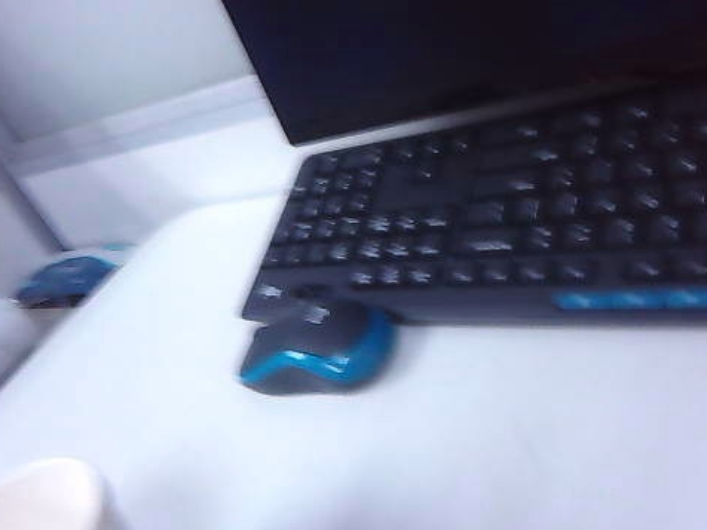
How wide is the blue mouse, for grasping purposes? Measure in m. -> ~0.048m
How far from the camera would you say the black keyboard is? Measure in m. -> ~0.323m
How far from the camera would you say the blue mouse is? Measure in m. -> ~0.348m
